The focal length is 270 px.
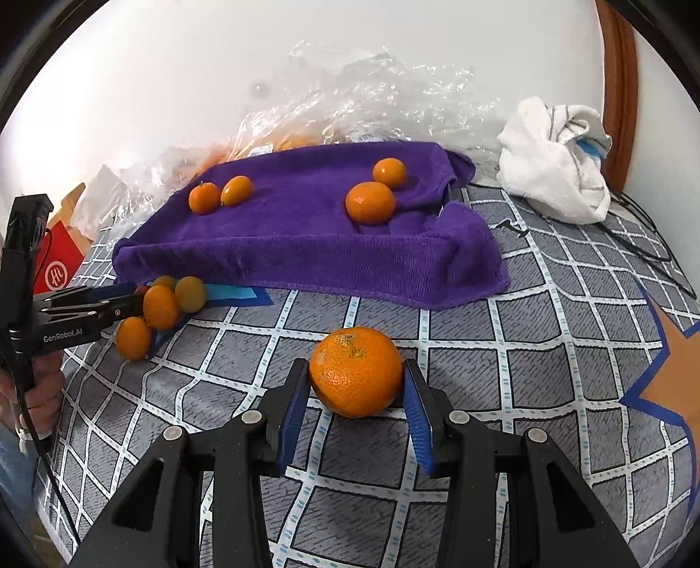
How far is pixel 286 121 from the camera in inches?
14.52

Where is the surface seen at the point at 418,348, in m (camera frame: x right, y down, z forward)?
(0.033, 0.027, 0.136)

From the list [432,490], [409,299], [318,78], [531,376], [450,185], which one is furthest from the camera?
[318,78]

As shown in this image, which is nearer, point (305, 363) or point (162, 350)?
point (305, 363)

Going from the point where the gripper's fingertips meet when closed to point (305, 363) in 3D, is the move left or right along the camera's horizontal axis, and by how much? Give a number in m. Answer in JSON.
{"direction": "left", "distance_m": 0.022}

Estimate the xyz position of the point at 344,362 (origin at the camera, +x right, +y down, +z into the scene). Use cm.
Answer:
(-0.4, 2.5, 10.2)

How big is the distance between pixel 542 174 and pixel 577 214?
0.161 feet

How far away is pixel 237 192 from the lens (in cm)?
27.3

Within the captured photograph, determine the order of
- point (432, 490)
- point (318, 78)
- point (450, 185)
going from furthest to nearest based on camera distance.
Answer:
point (318, 78) > point (450, 185) > point (432, 490)

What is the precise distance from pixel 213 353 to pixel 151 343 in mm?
70

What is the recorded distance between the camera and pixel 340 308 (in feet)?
0.54

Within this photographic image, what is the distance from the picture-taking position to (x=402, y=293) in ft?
0.51

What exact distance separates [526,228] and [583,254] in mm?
60

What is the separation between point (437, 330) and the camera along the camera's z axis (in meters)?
0.14

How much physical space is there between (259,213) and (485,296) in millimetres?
225

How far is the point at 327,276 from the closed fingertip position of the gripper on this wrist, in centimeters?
6.4

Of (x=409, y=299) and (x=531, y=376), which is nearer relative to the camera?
(x=531, y=376)

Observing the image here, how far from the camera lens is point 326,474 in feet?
0.32

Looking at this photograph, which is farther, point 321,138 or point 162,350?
point 321,138

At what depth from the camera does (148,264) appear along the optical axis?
0.662ft

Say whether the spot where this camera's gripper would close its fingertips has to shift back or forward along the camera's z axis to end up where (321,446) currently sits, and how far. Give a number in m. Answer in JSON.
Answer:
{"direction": "back", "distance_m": 0.022}

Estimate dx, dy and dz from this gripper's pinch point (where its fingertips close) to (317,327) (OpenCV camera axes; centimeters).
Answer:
(-2.3, -1.8, 2.7)

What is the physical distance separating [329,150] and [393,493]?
336 millimetres

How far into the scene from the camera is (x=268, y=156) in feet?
1.03

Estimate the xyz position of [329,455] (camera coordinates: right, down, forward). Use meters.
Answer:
(-0.011, 0.070, 0.104)

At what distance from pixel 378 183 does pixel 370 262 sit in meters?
0.09

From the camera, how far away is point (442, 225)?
15.3cm
